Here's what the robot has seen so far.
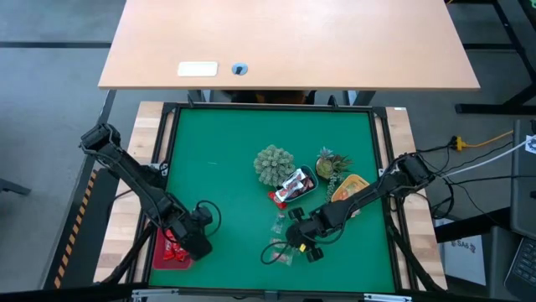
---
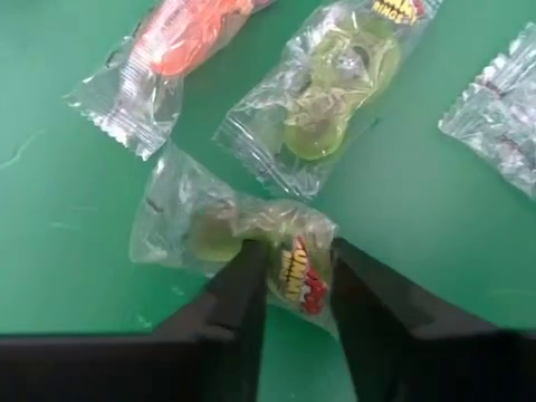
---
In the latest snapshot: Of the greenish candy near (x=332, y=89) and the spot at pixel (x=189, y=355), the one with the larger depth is the greenish candy near (x=332, y=89).
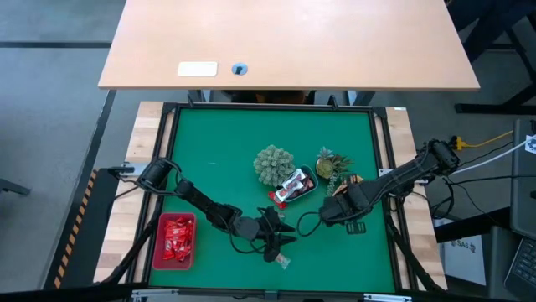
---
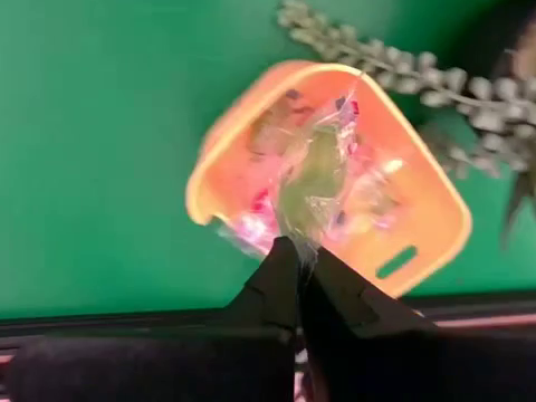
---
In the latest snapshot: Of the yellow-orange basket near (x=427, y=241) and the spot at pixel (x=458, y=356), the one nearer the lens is the spot at pixel (x=458, y=356).
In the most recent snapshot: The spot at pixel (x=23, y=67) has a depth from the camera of 177 mm.
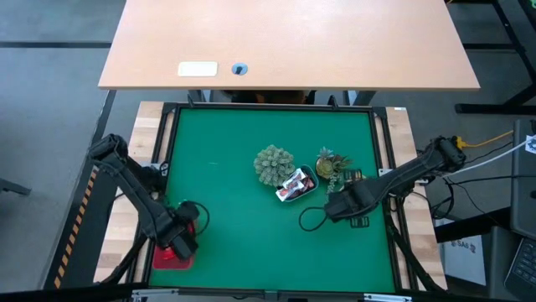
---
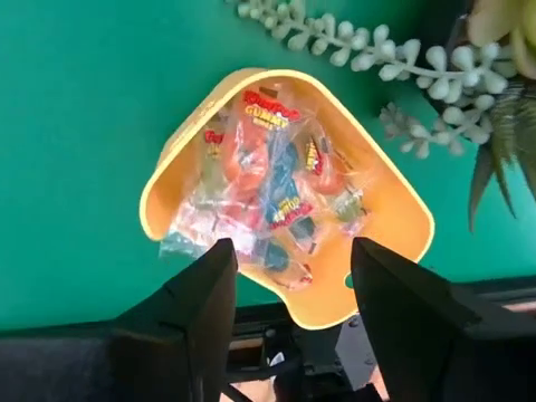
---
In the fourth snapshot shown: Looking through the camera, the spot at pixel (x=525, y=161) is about 175 mm away.
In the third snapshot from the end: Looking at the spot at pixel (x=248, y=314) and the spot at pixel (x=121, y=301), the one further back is the spot at pixel (x=121, y=301).
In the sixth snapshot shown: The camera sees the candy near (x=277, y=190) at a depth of 183 mm.
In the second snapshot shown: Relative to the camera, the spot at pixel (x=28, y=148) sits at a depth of 115 mm.
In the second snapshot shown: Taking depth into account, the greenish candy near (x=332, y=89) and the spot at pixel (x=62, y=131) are 86 mm apart.
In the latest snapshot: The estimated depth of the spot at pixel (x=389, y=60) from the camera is 178 mm.
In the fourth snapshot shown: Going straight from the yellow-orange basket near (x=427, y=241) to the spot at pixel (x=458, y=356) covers 214 mm.
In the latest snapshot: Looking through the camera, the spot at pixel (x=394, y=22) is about 203 mm away.
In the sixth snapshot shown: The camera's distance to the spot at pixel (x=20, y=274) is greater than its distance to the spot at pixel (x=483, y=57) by 67 mm.
